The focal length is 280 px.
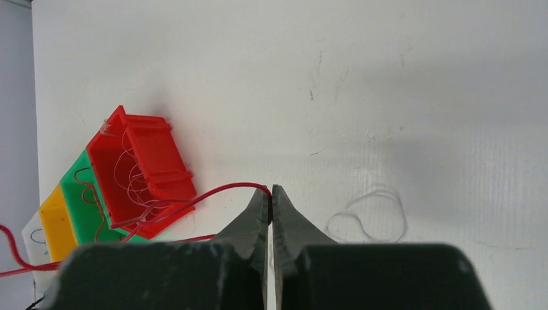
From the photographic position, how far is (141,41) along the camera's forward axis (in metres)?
0.489

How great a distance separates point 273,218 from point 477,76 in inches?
9.72

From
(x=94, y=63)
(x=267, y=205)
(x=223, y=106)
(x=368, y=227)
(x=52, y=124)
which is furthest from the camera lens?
(x=52, y=124)

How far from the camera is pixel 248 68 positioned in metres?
0.371

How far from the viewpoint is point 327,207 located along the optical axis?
322mm

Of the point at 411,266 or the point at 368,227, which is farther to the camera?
the point at 368,227

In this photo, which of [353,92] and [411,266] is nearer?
[411,266]

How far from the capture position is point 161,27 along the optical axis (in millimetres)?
460

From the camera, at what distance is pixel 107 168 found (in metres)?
0.450

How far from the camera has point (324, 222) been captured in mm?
325

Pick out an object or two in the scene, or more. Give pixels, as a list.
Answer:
- red cable (213,192)

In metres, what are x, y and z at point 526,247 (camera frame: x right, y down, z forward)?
(0.210, 0.075, 0.231)

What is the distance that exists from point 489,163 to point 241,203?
0.283m

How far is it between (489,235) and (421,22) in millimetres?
205

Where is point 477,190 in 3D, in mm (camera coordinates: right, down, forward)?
(181, 29, 246)

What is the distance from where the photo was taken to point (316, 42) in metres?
0.320

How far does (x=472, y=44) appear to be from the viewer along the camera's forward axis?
0.800ft

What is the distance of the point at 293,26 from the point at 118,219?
1.222ft
